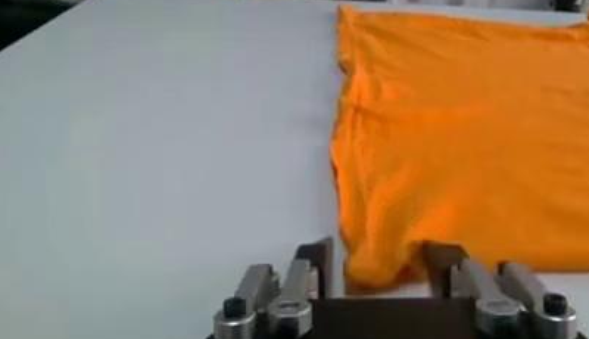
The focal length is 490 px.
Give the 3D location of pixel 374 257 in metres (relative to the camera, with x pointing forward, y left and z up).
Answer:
(0.229, -0.039, -0.041)

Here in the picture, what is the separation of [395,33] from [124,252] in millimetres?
379

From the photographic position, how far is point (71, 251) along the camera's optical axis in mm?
240

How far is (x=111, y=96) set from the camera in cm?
38.2

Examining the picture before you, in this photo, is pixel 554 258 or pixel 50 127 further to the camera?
pixel 50 127

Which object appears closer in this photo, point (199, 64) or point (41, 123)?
point (41, 123)

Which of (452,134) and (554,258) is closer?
(554,258)

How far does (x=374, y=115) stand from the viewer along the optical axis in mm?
347

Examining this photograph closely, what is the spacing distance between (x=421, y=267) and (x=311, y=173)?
96 mm

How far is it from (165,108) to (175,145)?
0.055m

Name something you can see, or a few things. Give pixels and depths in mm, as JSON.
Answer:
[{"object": "shirt", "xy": [544, 142], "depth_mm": 323}]

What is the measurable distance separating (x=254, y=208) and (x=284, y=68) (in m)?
0.202

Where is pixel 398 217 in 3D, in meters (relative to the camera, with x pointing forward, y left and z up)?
(0.255, -0.056, -0.025)

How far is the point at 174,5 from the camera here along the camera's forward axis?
0.598 meters

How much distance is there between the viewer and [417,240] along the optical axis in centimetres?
23.6

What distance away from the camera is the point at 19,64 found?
431 millimetres

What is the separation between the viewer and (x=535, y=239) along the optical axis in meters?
0.239

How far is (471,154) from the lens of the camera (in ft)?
1.014
